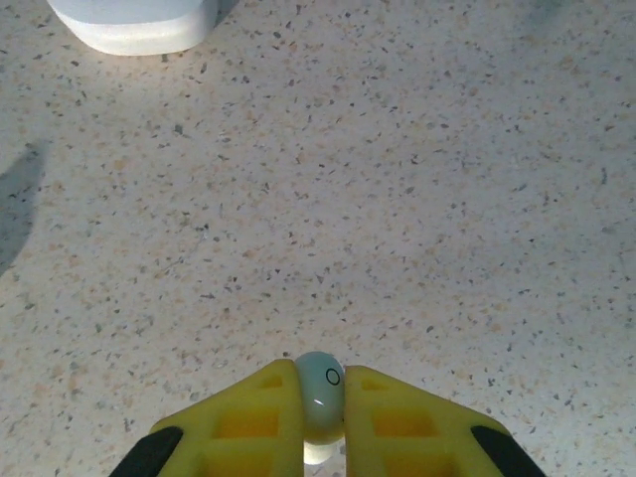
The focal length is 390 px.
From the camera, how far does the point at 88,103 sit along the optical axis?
154 mm

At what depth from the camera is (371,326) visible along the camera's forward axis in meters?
0.158

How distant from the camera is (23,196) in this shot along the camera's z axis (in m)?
0.147

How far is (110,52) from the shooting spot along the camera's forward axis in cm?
15.0

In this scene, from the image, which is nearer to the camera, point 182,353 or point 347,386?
point 347,386

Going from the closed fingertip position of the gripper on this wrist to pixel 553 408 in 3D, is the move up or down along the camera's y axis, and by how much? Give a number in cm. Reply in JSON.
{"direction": "down", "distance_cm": 3.6}

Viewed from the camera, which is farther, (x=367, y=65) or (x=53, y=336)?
(x=367, y=65)

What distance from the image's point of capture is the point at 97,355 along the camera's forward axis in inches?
5.69

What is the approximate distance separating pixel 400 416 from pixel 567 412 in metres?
0.138

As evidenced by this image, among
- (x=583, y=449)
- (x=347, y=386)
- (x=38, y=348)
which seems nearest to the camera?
(x=347, y=386)

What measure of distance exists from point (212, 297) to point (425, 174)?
103 mm

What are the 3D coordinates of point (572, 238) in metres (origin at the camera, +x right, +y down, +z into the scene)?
(0.114, -0.002, 0.174)

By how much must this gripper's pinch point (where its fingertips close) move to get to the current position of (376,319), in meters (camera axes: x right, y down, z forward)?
(0.022, -0.003, 0.066)

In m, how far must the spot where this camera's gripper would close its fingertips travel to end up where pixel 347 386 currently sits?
0.016

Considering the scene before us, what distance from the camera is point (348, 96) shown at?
6.59 inches

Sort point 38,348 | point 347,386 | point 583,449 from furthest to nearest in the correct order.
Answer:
point 583,449 → point 38,348 → point 347,386

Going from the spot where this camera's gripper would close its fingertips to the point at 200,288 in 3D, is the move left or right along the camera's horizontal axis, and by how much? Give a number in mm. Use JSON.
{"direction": "left", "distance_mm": 48}

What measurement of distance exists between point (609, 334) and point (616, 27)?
0.148 m

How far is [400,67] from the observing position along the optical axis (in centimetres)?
17.2

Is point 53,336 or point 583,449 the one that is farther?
point 583,449

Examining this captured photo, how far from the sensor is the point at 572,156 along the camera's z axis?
0.584ft

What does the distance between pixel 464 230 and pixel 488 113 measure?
55mm

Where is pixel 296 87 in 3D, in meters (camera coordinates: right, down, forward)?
(-0.010, -0.066, 0.165)

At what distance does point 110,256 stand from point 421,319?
0.126m

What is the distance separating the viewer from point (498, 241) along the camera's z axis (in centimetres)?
16.9

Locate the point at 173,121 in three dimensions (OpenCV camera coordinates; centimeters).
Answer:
(-5.9, -4.9, 15.7)

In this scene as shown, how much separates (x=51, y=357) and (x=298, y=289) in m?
0.095
